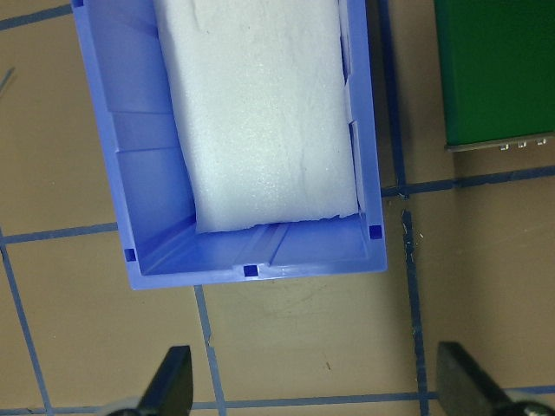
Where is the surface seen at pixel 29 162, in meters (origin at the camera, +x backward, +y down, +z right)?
(-0.464, -0.055, -0.290)

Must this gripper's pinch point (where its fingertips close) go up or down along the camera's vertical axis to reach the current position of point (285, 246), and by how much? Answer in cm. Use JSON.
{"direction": "up", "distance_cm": 2.6}

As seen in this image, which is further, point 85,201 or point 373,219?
point 85,201

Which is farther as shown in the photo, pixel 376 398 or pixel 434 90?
pixel 376 398

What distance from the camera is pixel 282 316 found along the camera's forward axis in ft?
1.505

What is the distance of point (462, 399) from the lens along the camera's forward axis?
0.124 m

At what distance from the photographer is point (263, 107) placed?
38.4cm

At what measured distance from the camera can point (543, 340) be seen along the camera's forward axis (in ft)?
1.387

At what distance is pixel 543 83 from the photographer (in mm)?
312

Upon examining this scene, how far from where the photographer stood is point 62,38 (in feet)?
1.410

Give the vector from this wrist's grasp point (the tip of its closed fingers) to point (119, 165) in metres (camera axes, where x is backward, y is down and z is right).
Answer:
(-0.145, -0.091, -0.134)

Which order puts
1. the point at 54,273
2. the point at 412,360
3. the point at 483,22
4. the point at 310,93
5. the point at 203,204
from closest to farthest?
the point at 483,22 < the point at 310,93 < the point at 203,204 < the point at 412,360 < the point at 54,273

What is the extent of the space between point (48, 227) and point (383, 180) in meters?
0.391

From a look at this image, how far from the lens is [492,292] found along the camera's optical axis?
1.378 ft

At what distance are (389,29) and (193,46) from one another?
18.8cm

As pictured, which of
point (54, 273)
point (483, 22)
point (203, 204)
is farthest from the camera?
point (54, 273)

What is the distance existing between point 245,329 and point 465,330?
0.794 feet

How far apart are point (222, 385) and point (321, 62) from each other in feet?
1.257

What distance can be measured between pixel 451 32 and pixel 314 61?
0.117 meters

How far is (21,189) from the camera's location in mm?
473

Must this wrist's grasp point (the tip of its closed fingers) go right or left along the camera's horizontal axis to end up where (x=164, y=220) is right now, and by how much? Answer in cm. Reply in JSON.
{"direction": "left", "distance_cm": 11.7}

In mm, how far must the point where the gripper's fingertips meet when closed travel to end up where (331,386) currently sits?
345

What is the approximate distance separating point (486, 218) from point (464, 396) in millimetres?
325

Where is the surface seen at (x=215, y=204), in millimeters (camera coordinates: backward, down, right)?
(-407, -5, -65)

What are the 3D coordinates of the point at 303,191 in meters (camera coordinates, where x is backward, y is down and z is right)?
(-0.395, -0.017, 0.024)

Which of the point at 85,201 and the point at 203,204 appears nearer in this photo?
the point at 203,204

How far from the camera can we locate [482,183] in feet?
1.312
